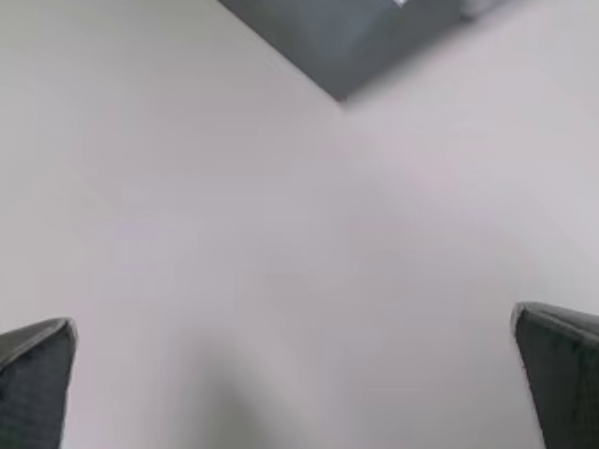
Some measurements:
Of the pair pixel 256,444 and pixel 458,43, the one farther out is pixel 458,43.
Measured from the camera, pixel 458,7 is 9.4 in away.
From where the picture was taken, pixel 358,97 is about 8.5 in away.
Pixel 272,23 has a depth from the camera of 8.7 in.
